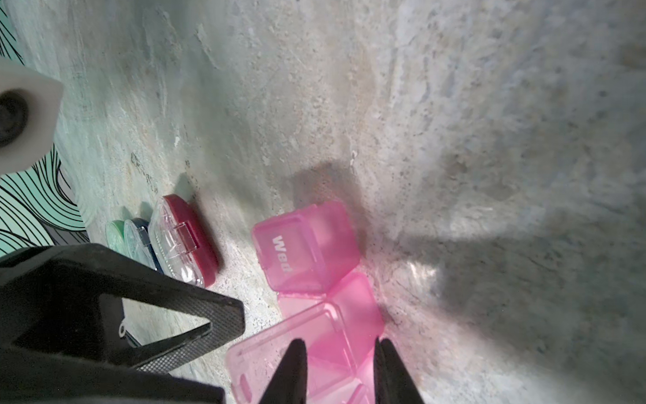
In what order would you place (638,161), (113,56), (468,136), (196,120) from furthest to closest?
(113,56)
(196,120)
(468,136)
(638,161)

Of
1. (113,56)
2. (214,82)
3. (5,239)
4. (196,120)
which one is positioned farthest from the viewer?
(5,239)

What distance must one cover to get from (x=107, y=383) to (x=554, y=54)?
0.466ft

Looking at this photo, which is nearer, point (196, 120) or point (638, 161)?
point (638, 161)

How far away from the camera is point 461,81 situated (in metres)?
0.079

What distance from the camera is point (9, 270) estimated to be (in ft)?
0.397

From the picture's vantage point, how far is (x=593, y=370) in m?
0.079

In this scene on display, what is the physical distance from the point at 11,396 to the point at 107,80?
268 mm

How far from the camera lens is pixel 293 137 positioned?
0.127 metres

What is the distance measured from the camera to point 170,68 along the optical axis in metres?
0.182

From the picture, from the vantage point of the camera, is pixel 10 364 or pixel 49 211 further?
pixel 49 211

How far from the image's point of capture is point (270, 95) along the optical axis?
130 mm

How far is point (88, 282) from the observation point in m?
0.132

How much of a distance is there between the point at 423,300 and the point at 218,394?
76 mm

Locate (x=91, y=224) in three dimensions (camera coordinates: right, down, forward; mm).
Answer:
(-430, 37, 567)

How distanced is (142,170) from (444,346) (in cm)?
27.5

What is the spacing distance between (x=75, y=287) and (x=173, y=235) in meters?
0.080

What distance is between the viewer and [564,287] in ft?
0.254

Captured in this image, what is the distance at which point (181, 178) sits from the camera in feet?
0.718

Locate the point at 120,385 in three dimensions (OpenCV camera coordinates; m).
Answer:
(-0.059, 0.050, 0.091)

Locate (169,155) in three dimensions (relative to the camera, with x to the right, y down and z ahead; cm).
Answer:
(-11.3, -3.3, 22.1)

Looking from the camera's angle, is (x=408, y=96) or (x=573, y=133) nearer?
(x=573, y=133)

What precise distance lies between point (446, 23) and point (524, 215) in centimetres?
5.2
